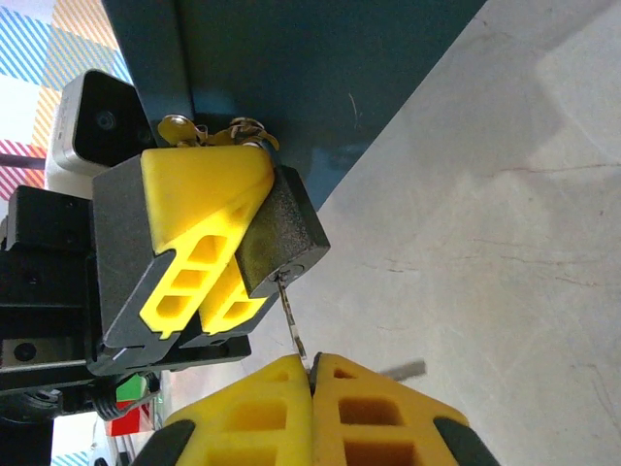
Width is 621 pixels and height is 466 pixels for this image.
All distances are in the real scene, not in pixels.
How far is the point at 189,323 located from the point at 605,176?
144 mm

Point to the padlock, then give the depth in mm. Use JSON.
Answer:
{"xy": [283, 233], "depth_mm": 108}

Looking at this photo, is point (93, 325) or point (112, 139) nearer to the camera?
point (93, 325)

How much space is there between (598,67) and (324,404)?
0.134 m

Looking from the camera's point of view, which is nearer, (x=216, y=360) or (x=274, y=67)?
(x=274, y=67)

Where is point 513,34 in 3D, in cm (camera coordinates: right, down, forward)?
(8.0, -7.7, 14.5)

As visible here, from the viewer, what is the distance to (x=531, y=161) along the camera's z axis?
0.133 metres

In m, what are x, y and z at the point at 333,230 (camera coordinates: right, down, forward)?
(0.015, -0.002, 0.216)

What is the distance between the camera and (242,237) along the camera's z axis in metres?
0.116

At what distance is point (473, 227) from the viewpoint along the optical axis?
0.147 m

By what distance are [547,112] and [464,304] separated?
0.075 m

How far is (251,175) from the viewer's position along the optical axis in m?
0.111

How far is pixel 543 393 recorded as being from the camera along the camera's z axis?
0.395 ft

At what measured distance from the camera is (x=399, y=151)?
184mm

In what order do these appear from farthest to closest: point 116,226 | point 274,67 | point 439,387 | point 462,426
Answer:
point 439,387, point 116,226, point 274,67, point 462,426

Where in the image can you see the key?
(292,320)

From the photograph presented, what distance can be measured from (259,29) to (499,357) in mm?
128

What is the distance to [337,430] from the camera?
0.198 feet

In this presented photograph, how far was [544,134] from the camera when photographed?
0.131 metres
